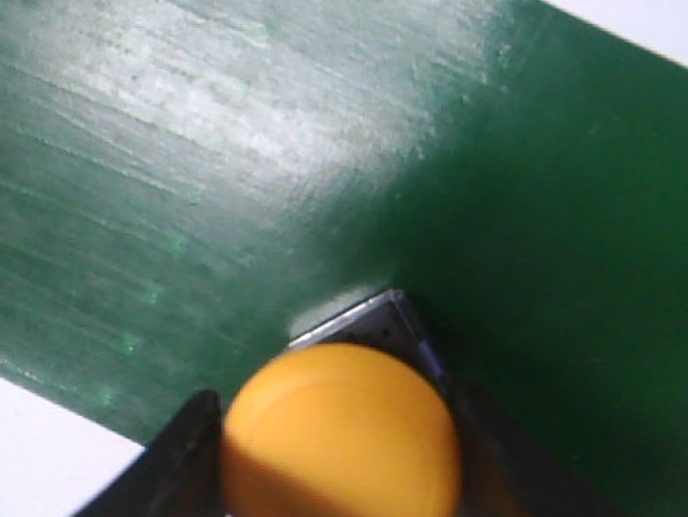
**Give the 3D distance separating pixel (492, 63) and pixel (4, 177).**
12.9 centimeters

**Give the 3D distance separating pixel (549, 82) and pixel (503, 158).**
2.1 centimeters

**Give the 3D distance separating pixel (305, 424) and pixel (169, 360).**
9.5 centimeters

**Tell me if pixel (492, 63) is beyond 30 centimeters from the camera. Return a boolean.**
false

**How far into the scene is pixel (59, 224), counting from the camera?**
18.2 centimeters

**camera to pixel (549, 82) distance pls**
17.3 centimeters

